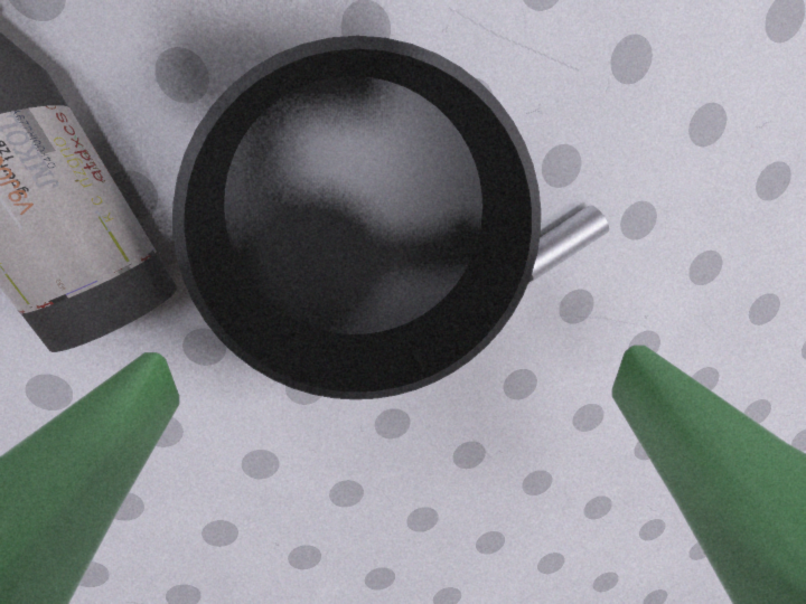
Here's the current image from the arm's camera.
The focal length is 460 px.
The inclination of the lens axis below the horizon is 67 deg.
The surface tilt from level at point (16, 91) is 58 deg.
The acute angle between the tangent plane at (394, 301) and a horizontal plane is 0 deg.
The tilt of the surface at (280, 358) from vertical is 2 deg.
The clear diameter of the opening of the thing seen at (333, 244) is 11 cm.
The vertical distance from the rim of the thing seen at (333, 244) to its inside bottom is 4 cm.
